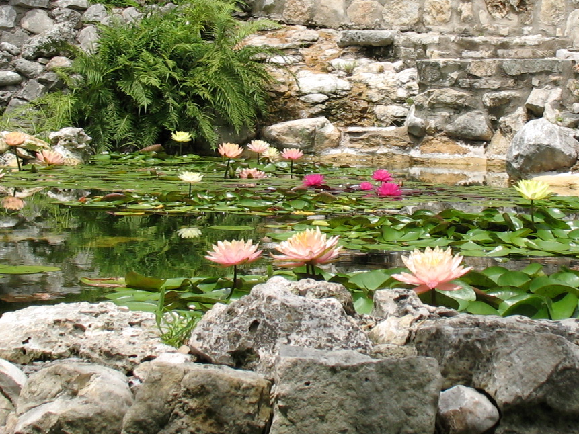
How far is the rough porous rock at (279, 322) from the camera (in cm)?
169.4
